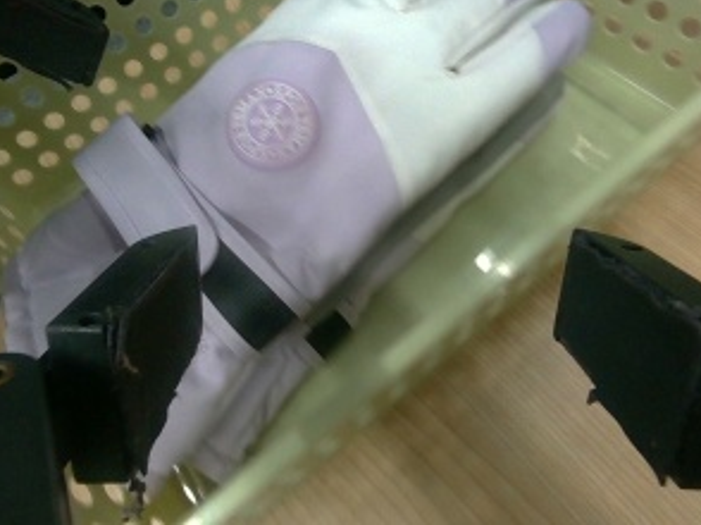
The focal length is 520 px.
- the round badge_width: 1.2in
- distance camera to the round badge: 6.8in
